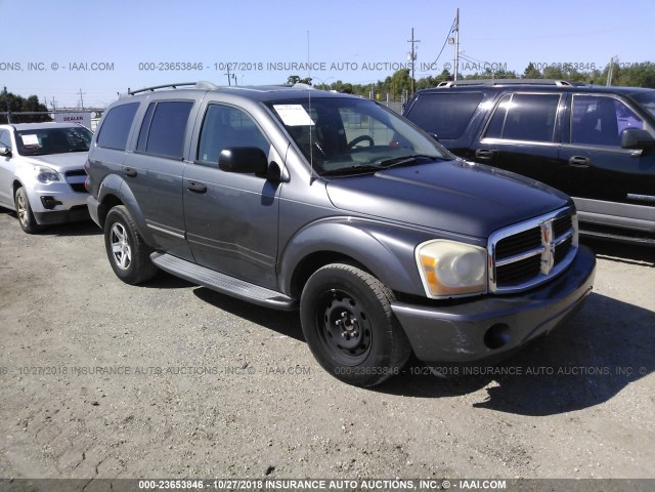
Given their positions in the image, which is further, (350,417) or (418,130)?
(418,130)

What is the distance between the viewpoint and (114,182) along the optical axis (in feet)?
17.5

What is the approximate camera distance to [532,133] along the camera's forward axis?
6355 mm

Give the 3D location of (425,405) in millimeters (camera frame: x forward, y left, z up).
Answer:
(3303, -607, -988)

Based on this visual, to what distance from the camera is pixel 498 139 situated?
655cm

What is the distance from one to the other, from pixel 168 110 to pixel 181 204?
3.17 ft

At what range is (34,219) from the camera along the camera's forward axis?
26.4 feet

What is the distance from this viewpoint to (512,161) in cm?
642

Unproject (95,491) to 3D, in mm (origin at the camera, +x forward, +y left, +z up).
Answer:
(2645, 1152, -1218)

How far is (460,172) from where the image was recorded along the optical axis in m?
3.83

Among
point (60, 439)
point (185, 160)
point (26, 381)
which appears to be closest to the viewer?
point (60, 439)

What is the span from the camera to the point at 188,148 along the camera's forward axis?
4.45 m

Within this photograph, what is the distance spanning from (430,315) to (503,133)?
4329mm

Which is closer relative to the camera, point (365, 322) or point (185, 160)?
point (365, 322)

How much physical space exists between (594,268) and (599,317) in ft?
3.32

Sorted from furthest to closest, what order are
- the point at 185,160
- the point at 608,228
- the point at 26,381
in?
1. the point at 608,228
2. the point at 185,160
3. the point at 26,381

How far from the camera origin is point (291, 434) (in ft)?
10.0

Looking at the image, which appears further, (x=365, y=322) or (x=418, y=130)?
(x=418, y=130)

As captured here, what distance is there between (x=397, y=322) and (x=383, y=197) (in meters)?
0.76

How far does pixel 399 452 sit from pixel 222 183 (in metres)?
2.32

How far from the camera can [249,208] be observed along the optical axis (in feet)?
12.7

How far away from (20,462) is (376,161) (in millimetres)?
2871

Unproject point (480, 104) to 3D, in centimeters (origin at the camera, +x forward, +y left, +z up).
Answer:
(680, -196, 181)
